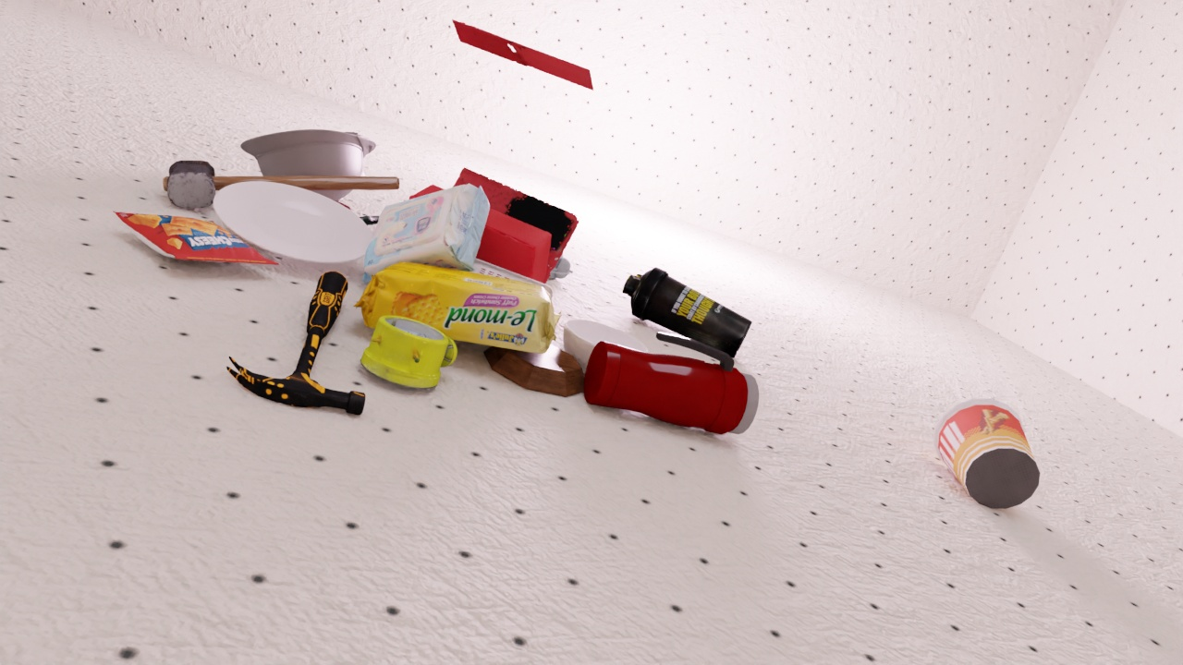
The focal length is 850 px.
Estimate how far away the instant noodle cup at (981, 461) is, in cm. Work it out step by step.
Edges: (956, 406), (1025, 501)
Real size parallel to the image plane ≈ 16.4 cm
Size in pixels = √((1025 − 956)² + (501 − 406)²) = 117 px
Depth = focal length × real size / size in pixels = 850 × 16.4 / 117 = 119.1 cm
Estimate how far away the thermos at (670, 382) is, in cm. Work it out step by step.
Edges: (586, 370), (757, 407)
Real size parallel to the image plane ≈ 21.1 cm
Size in pixels = √((757 − 586)² + (407 − 370)²) = 175 px
Depth = focal length × real size / size in pixels = 850 × 21.1 / 175 = 102.5 cm
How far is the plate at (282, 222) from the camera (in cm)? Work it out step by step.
Edges: (214, 198), (368, 245)
Real size parallel to the image plane ≈ 21.7 cm
Size in pixels = √((368 − 214)² + (245 − 198)²) = 161 px
Depth = focal length × real size / size in pixels = 850 × 21.7 / 161 = 114.6 cm
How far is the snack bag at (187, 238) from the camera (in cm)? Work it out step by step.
Edges: (116, 212), (277, 263)
Real size parallel to the image plane ≈ 20.1 cm
Size in pixels = √((277 − 116)² + (263 − 212)²) = 169 px
Depth = focal length × real size / size in pixels = 850 × 20.1 / 169 = 101.1 cm
